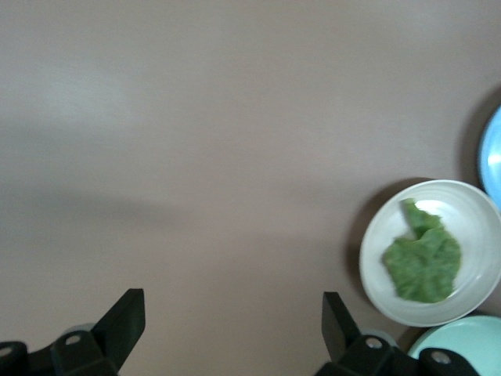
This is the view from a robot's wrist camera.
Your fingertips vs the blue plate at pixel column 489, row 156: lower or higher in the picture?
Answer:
lower
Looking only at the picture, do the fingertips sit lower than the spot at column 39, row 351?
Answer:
no
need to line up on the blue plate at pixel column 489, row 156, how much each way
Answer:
32.1 centimetres right and 8.8 centimetres up
